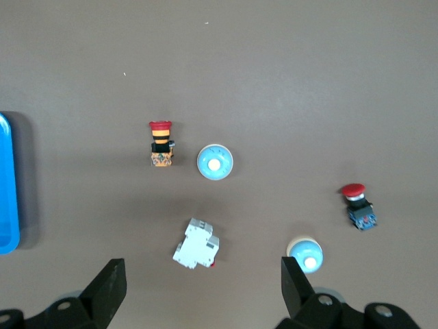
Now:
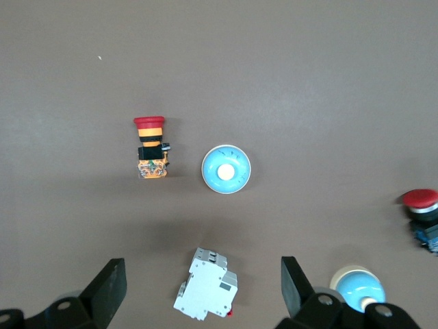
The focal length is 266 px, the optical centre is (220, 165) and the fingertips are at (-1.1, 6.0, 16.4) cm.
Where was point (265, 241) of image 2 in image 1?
[241, 215]
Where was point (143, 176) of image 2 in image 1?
[154, 164]
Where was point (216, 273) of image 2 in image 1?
[204, 236]
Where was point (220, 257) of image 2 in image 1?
[208, 225]
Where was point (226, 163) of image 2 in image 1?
[214, 158]
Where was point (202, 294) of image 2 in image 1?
[193, 250]
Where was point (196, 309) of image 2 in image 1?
[189, 260]
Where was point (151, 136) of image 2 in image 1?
[161, 135]
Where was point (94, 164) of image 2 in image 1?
[118, 153]
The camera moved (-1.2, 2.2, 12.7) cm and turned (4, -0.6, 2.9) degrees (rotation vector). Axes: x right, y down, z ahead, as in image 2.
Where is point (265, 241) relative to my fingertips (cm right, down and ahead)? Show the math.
Match in image 1: (241, 215)
Lens distortion: small
Without the rotation = (241, 215) rotated by (-4, 0.6, -2.9) degrees = (247, 233)
Disparity in x = 247 - 265 = -18 px
Pixels from centre = 247 - 220 = 27 px
Depth = (focal length · move right - pixels from centre · move ahead) / disparity = (266 · (-1.2) - 27 · 12.7) / (-18) = (-319.2 - 342.9) / (-18) = -662.1 / (-18) = 36.8 cm
Right of the camera = (x - centre x) · depth / focal length = (265 - 220) · 36.8 / 266 = 6.2 cm
Down from the camera = (y - centre y) · depth / focal length = (241 - 165) · 36.8 / 266 = 10.5 cm
From the fingertips = (right, down, depth) - fingertips = (6.2, 10.5, 36.8) - (-1.1, 6.0, 16.4) = (7.3, 4.5, 20.4) cm
Between the fingers? no
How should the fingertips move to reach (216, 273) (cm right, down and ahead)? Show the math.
Match in image 1: (204, 236)
Lens distortion: small, but the shift is too small to rely on once the turn is undone
Estimated depth ≈ 33.1 cm
Right of the camera = (x - centre x) · depth / focal length = (216 - 220) · 33.1 / 266 = -0.5 cm
Down from the camera = (y - centre y) · depth / focal length = (273 - 165) · 33.1 / 266 = 13.4 cm
From the fingertips = (right, down, depth) - fingertips = (-0.5, 13.4, 33.1) - (-1.1, 6.0, 16.4) = (0.6, 7.4, 16.7) cm
Between the fingers? no
